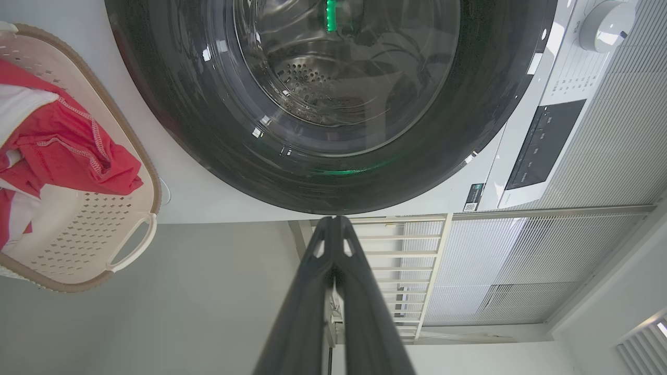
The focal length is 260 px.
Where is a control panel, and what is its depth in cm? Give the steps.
Position in the image: (542, 146)
Opposite edges: (520, 187), (562, 103)
Apparent size = √((562 − 520)² + (187 − 103)²) = 94 px
Actual size ≈ 13.2 cm
Depth = focal length × actual size ÷ apparent size = 260 × 13.2 ÷ 94 = 36.5 cm
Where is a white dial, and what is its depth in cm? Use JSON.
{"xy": [600, 23], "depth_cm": 27.9}
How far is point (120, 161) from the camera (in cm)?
31.5
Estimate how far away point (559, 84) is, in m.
0.319
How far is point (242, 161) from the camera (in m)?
0.407
